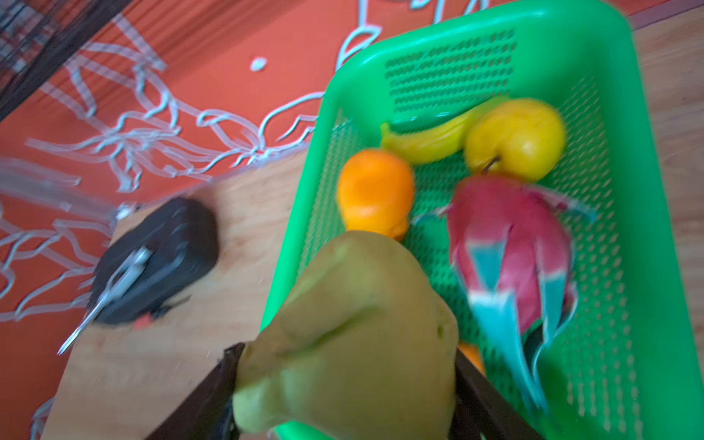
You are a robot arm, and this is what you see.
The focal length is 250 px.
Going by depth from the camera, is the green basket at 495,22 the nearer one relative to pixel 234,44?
Yes
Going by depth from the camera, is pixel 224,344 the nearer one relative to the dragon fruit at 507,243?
No
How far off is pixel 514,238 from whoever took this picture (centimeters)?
Estimated at 17.3 cm.
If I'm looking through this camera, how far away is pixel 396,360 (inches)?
Maybe 2.7 in.
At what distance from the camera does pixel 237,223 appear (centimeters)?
I'd estimate 44.1 cm.
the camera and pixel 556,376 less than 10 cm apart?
No
